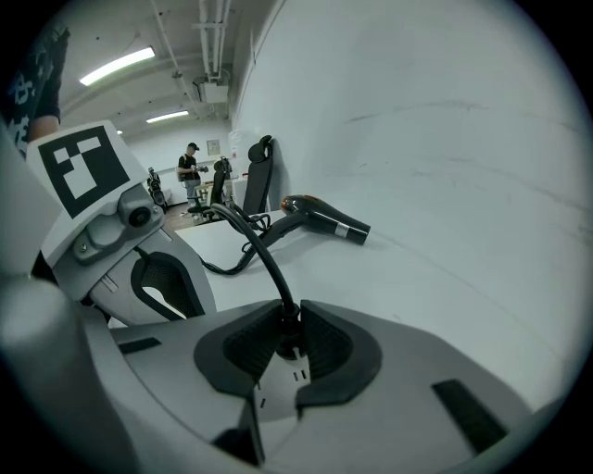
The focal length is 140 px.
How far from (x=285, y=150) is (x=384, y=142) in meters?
0.607

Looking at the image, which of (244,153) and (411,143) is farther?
(244,153)

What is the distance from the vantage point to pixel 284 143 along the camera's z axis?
2.392 ft

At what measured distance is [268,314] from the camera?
0.277 ft

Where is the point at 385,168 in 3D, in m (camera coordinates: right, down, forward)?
(0.217, -0.156, 0.283)

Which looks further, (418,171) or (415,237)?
(415,237)

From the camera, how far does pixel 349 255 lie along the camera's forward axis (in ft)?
0.892

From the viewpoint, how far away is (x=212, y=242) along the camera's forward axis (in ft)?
1.123

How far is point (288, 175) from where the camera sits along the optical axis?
0.780 m

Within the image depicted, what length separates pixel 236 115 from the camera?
2.354 meters

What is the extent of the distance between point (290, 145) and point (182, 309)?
0.795 metres

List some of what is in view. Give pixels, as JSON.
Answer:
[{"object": "cord", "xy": [261, 252]}]

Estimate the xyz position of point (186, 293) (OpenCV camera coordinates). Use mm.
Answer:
(-95, 52, 99)

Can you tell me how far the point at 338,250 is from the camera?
0.290m

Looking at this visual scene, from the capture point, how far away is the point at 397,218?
0.940ft

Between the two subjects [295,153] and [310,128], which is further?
[295,153]

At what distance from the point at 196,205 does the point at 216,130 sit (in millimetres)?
3637

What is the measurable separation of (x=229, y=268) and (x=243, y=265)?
0.113 feet
